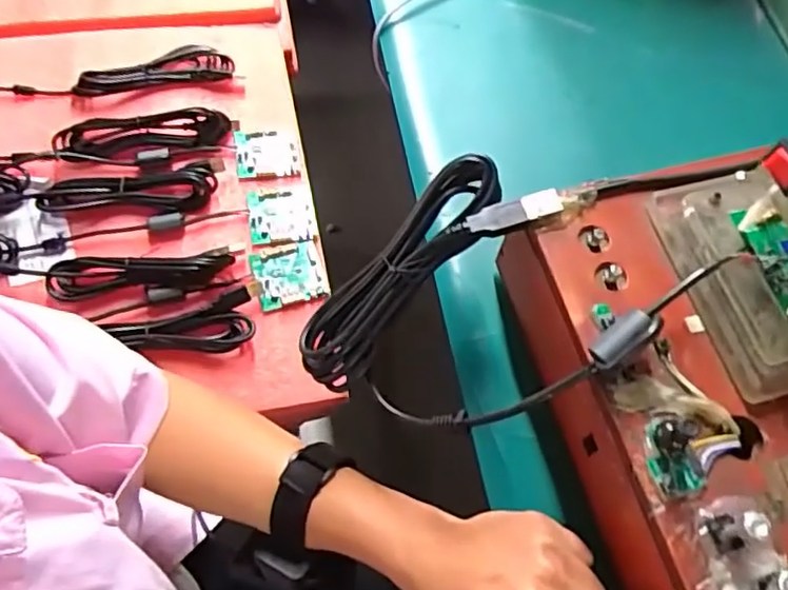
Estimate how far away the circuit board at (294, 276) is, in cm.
58.0
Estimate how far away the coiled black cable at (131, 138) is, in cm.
61.8
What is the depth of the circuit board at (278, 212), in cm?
60.7
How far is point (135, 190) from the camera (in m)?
0.586
